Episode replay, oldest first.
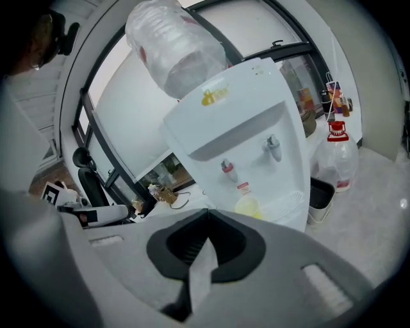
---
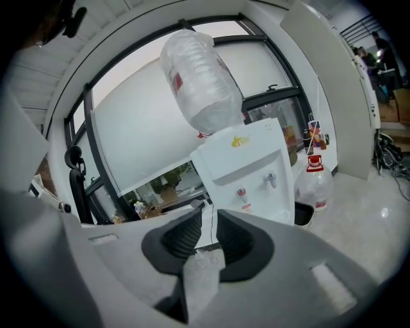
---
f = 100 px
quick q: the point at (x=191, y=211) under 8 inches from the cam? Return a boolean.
true
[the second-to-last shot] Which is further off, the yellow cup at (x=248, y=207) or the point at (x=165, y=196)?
Looks like the point at (x=165, y=196).
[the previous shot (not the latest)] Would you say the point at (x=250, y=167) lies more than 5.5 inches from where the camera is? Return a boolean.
true
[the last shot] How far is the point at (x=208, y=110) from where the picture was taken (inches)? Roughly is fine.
I'd estimate 12 inches.
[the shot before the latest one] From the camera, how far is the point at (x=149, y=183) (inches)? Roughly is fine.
I'd say 49 inches.
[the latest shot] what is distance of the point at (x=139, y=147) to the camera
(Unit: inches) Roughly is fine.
36 inches or so.
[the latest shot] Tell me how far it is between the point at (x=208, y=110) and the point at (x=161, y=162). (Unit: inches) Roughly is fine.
Close to 33 inches.
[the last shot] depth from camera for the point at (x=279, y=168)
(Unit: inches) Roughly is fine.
11 inches, roughly.
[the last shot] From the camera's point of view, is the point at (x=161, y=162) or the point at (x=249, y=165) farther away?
The point at (x=161, y=162).
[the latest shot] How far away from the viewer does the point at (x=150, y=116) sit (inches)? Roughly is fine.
Somewhere near 34 inches.
